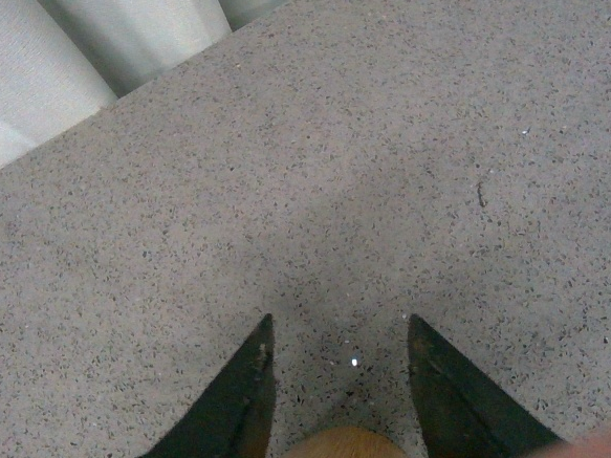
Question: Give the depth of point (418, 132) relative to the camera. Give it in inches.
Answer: Approximately 10.8 in.

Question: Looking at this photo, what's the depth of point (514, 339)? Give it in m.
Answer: 0.221 m from the camera.

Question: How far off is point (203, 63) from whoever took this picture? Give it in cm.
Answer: Depth: 32.5 cm.

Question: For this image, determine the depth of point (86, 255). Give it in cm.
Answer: Close to 28.0 cm.

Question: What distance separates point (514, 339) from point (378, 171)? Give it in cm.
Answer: roughly 12.4 cm

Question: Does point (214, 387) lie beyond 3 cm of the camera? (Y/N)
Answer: Y.

